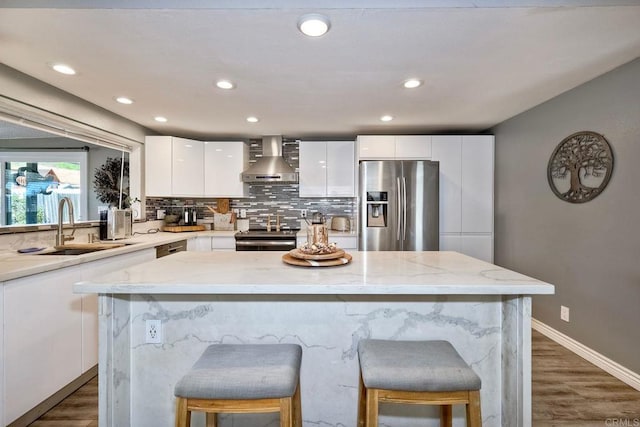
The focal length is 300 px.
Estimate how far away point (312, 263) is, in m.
1.521
